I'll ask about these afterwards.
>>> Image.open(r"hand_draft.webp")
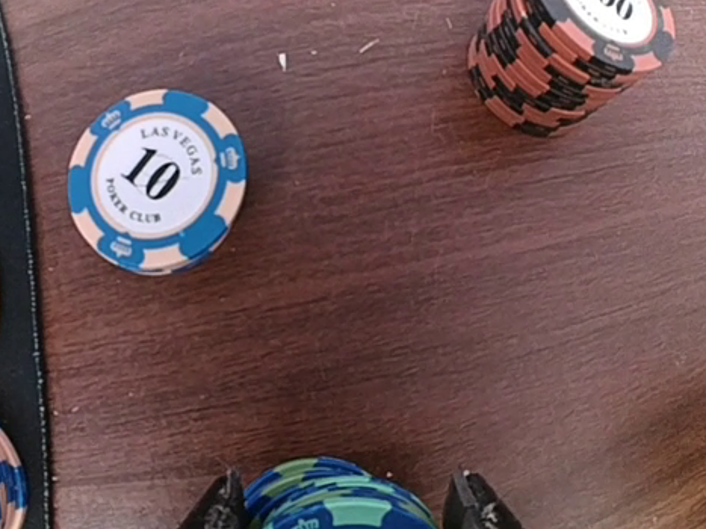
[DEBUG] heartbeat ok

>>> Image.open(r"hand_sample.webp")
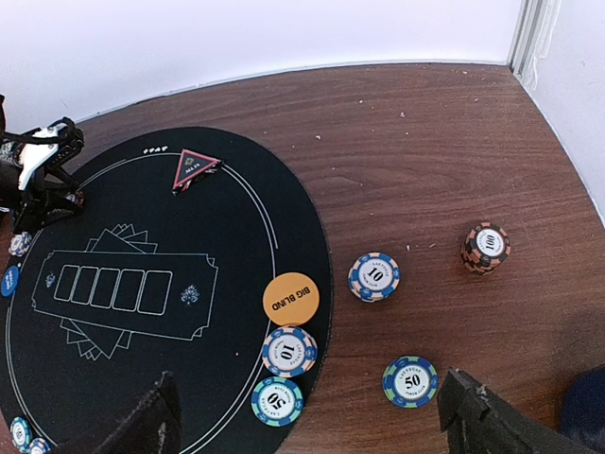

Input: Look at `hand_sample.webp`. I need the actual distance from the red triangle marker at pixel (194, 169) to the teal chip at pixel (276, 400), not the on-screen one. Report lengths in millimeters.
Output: 264 mm
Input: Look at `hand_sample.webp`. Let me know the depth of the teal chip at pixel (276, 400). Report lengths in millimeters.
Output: 217 mm
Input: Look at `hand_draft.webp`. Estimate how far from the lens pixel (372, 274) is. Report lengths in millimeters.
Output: 120 mm
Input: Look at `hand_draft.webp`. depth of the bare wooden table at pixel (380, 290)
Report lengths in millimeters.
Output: 120 mm
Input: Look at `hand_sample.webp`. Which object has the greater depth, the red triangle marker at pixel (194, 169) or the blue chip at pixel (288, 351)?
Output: the red triangle marker
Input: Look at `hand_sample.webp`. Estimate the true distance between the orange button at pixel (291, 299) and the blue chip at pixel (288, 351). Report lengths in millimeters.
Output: 47 mm
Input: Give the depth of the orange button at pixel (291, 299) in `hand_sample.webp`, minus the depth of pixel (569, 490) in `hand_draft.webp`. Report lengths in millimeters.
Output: 149 mm
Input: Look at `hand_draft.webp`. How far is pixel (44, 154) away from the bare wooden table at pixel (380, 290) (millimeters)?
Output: 92 mm
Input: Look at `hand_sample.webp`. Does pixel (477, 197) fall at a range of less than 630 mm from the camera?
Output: yes
